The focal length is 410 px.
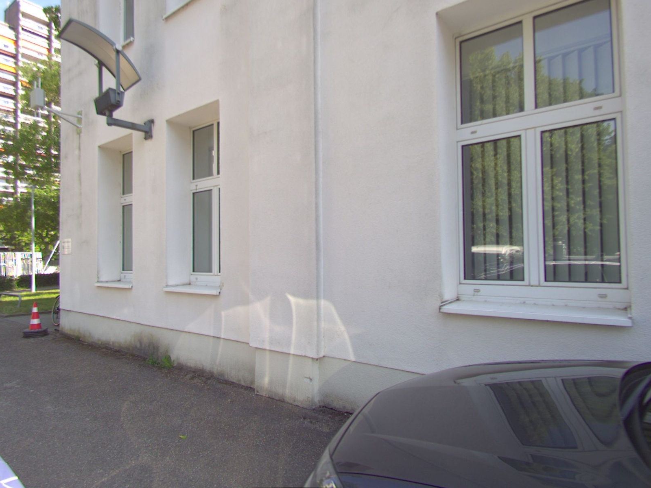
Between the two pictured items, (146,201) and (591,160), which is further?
(146,201)

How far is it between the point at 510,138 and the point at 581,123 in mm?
502

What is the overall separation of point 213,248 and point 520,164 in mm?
3668

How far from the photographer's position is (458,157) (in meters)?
3.48

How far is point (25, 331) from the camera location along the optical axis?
26.0 ft

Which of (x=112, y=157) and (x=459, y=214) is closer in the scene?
(x=459, y=214)

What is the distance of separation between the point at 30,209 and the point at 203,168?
18.5 m

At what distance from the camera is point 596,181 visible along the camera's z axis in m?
3.43

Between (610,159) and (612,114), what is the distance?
1.94ft

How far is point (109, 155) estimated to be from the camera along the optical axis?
22.1 feet

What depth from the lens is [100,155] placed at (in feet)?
21.7

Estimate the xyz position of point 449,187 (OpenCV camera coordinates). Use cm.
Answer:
(98, -44, 330)

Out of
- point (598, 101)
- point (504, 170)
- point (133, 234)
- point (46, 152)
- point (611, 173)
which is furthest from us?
point (46, 152)

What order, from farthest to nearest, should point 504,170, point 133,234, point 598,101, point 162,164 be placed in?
1. point 133,234
2. point 162,164
3. point 504,170
4. point 598,101

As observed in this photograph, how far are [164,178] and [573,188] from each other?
4646 millimetres

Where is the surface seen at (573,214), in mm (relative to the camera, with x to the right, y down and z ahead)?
(1997, -232, 3443)

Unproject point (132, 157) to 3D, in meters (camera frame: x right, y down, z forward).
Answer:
(-2.90, -1.25, 5.88)

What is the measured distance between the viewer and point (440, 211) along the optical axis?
320 centimetres

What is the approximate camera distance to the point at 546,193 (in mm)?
3153

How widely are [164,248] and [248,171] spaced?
1799mm

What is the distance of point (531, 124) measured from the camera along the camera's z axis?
10.5 feet

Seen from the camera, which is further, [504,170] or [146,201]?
[146,201]

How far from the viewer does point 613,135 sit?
11.0ft
